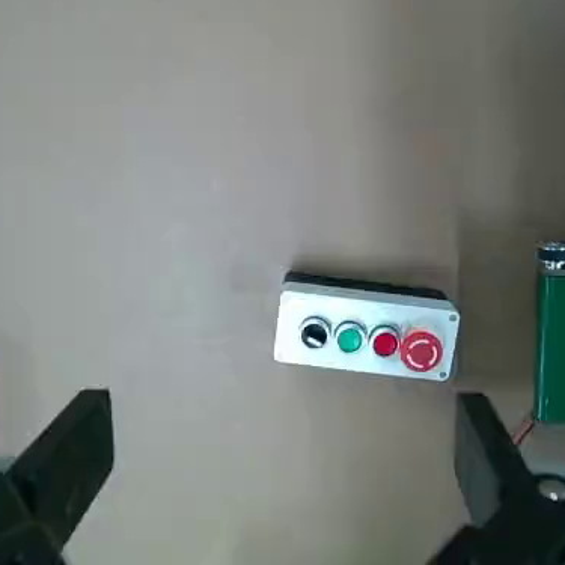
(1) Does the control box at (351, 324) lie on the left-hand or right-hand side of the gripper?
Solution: Right.
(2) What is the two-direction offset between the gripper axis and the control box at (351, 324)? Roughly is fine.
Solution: Right: 3 cm, then down: 10 cm.
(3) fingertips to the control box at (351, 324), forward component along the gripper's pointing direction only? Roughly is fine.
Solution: Around 38 cm.
